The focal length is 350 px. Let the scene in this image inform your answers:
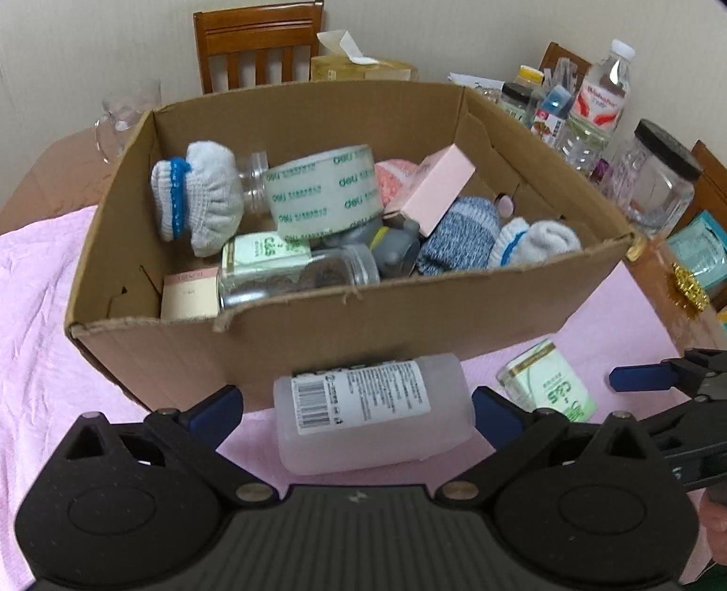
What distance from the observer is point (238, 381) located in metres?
0.139

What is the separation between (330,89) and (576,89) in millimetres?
352

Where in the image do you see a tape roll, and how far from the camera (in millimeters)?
[324,190], 211 millimeters

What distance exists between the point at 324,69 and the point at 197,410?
449 millimetres

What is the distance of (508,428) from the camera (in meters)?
0.104

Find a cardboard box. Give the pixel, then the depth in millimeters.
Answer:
(342, 329), 127 millimeters

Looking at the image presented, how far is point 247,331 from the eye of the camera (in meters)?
0.112

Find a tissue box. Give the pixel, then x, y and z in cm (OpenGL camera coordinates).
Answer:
(362, 68), at (0.0, 27.0, -35.3)

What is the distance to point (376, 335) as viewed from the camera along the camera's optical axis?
138 mm

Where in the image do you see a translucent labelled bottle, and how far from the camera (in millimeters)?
(369, 414), 133 millimeters

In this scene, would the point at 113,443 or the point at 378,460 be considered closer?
the point at 113,443

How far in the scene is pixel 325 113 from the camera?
0.270 m

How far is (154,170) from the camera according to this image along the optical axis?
0.185m

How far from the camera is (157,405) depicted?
0.148 metres

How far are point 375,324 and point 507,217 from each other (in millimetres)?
213

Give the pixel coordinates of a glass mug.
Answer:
(121, 115)

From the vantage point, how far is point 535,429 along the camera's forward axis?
8.2 centimetres

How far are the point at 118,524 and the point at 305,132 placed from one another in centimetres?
30.0

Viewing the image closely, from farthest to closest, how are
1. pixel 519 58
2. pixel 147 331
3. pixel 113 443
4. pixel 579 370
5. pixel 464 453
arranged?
pixel 519 58 → pixel 579 370 → pixel 464 453 → pixel 147 331 → pixel 113 443

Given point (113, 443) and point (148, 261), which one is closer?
point (113, 443)

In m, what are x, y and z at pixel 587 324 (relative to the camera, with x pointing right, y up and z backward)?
(0.188, -0.023, -0.250)

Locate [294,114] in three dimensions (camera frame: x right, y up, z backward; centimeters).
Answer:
(-5.7, 15.2, -26.1)

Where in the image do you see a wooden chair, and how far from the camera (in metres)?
(257,41), 0.787 metres
